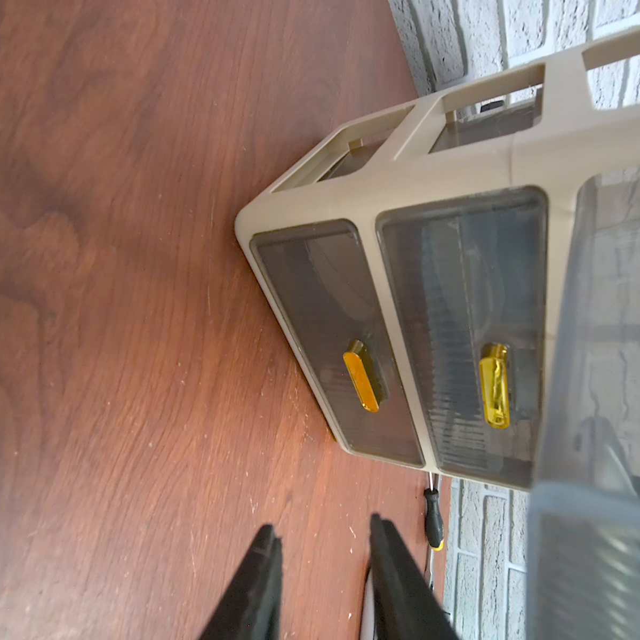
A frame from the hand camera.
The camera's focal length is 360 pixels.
Input: Left or right of the gripper: the gold handle near (x=495, y=354)?
Output: right
Input: Robot, how far forward along the tool axis is the gold handle near (x=495, y=354) from your fingertips in millimetres?
Output: 84
